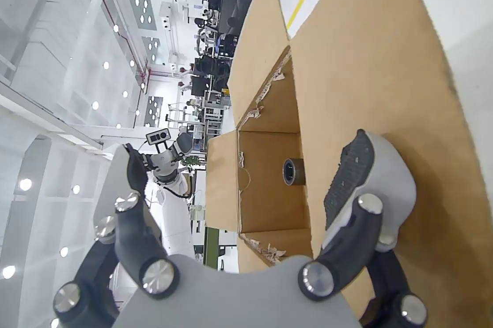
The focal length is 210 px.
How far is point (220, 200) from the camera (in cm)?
51.9
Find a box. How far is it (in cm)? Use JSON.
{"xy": [366, 63], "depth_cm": 11.9}
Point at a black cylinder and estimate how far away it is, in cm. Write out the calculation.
Pixel: (294, 168)
Opposite edges: (293, 158), (293, 184)
Apparent size = 184 - 158 = 26 px
True size ~ 5.2 cm
Depth = focal length * true size / apparent size = 210 * 5.2 / 26 = 42.0 cm
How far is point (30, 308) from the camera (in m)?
3.772
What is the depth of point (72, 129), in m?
4.876
